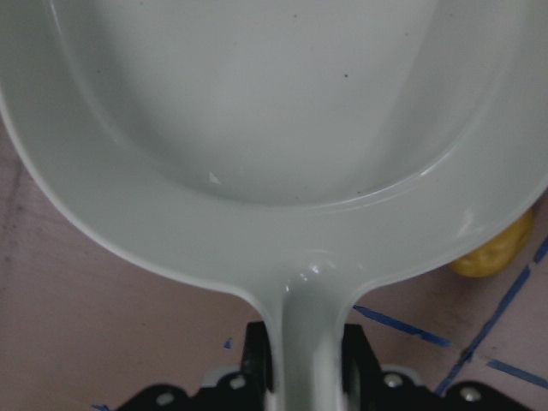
1. Work out how far the point at (130, 208) is from the camera's viewpoint. (Unit: millimeters) Tell me briefly.
180mm from the camera.
2. Measure the point at (99, 92) to the point at (237, 139), straight line. (Unit: millimeters) Tell me briefly.
roughly 68mm
3. Now find how far the point at (483, 92) is from the point at (119, 390). (Unit: millimeters) Tell me briefly.
~474mm
4. How far does the point at (237, 139) lie from the point of view of this shot (millimeters)? Tell me briefly.
The camera is 198mm from the point at (237, 139).
5. Is the point at (502, 304) more distant from the camera than 280mm? Write 1 for yes and 0 for no.
1
6. Estimate the true distance between the point at (130, 208) and the point at (502, 304). (Unit: millimeters) Tell me briefly.
396mm or so.
